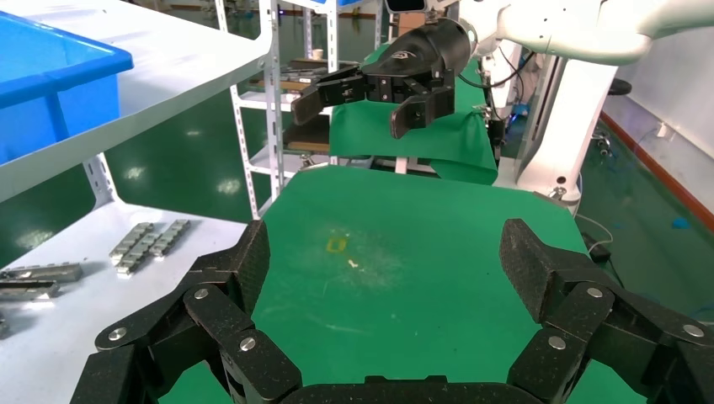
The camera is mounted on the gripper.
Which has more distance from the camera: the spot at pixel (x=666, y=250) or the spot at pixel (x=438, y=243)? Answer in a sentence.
Comparing how far the spot at pixel (x=438, y=243) and the spot at pixel (x=666, y=250) are from the camera, the farther is the spot at pixel (x=666, y=250).
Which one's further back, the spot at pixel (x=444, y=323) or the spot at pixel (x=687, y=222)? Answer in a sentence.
From the camera's viewpoint, the farther of the spot at pixel (x=444, y=323) and the spot at pixel (x=687, y=222) is the spot at pixel (x=687, y=222).
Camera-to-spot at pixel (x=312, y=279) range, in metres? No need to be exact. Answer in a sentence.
The camera sees the spot at pixel (x=312, y=279) at a depth of 0.56 m.
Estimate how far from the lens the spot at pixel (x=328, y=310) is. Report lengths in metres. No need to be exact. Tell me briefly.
The spot at pixel (x=328, y=310) sits 0.51 m from the camera.
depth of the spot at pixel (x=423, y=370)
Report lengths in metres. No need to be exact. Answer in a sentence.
The camera is separated from the spot at pixel (x=423, y=370) by 0.45 m.
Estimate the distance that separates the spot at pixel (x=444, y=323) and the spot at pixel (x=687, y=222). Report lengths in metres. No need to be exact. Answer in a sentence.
A straight line from the spot at pixel (x=444, y=323) to the spot at pixel (x=687, y=222) would be 2.89 m long.
